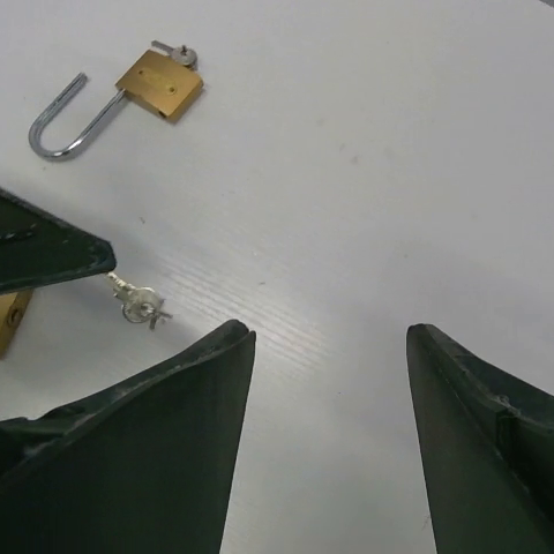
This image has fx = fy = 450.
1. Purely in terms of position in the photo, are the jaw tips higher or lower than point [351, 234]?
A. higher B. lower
B
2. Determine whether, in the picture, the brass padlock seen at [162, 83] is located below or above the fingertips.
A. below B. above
B
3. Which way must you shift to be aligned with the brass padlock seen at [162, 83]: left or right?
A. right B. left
B
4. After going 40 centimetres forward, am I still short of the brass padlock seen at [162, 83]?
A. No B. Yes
A
